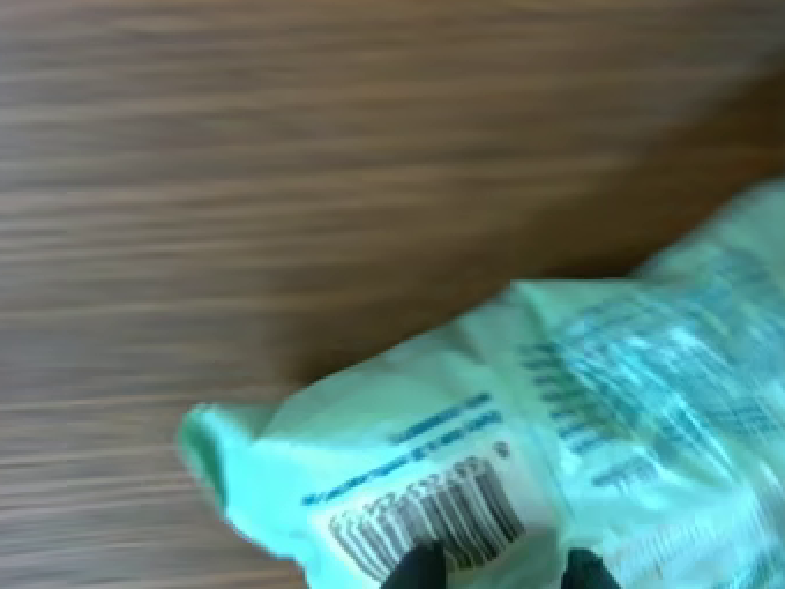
| fingers to the pale mint-green packet at column 765, row 428 forward along the gripper's pointing direction | 1.9 centimetres |
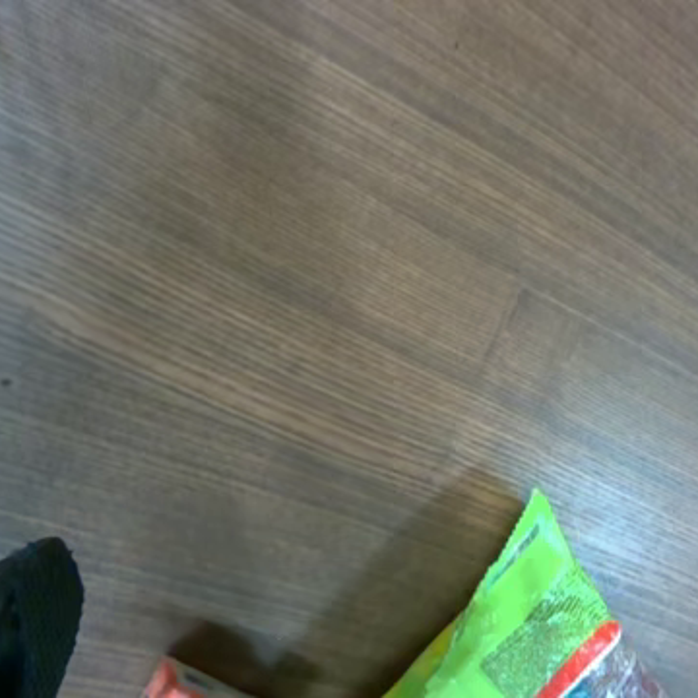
| fingers to the green snack packet at column 549, row 621 forward along the gripper's pointing direction | 11.6 centimetres |
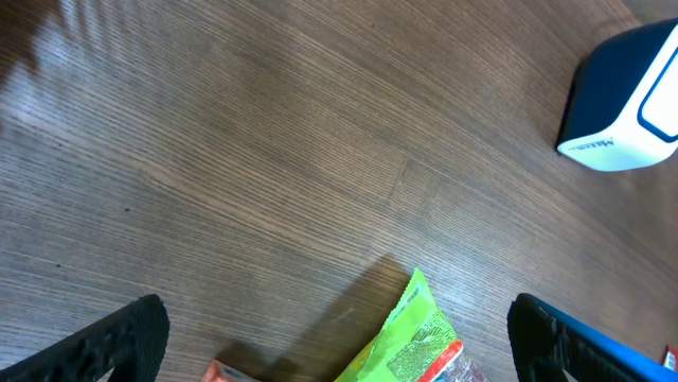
| fingers to the scanner forward along the gripper's pointing direction | 21.7 centimetres |
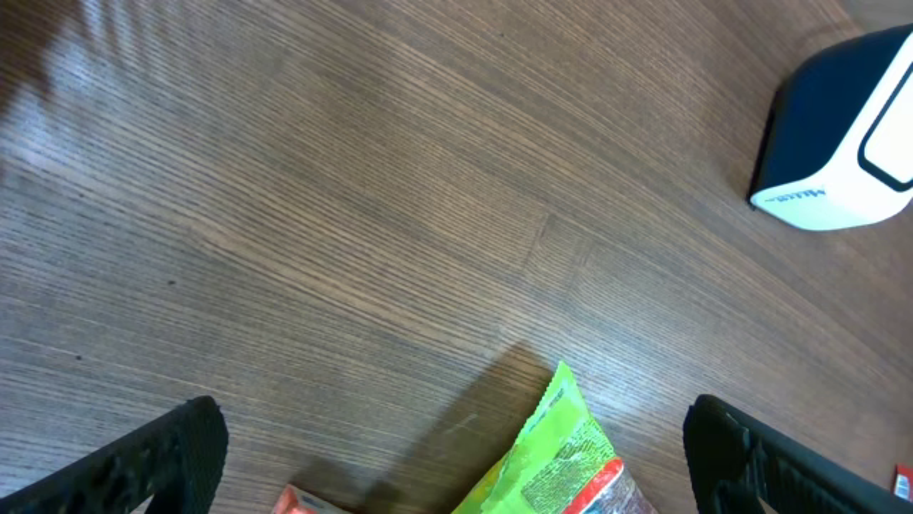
| fingers to the scanner at column 842, row 136 forward along the gripper's pointing direction | 22.0 centimetres |
